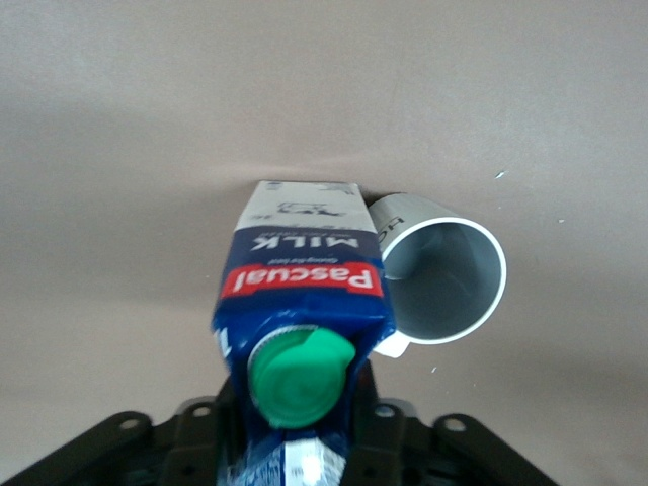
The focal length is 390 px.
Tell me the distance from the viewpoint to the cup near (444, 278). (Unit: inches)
11.6 inches.
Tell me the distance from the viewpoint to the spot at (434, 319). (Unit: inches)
10.4 inches.
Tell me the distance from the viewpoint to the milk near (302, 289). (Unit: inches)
4.8 inches.
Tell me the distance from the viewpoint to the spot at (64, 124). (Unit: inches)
10.9 inches.
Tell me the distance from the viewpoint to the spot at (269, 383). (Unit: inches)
4.4 inches.
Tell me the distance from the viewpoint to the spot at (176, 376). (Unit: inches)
13.5 inches.
